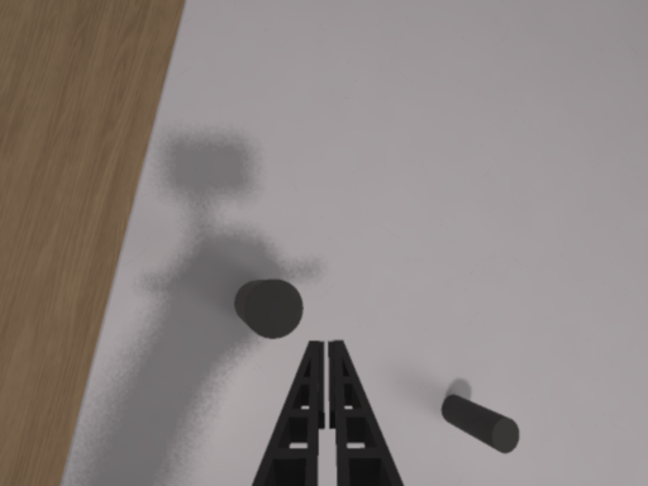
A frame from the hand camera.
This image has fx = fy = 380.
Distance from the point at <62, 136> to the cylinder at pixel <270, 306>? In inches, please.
Roughly 47.4 inches.
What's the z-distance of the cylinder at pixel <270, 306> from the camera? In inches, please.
Approximately 9.2 inches.
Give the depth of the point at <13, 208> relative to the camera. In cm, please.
Its depth is about 105.9 centimeters.
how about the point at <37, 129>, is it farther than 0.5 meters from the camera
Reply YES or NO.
YES
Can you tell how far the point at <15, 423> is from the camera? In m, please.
The depth is 1.012 meters.
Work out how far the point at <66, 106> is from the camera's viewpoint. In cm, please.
I'd say 112.5 centimeters.
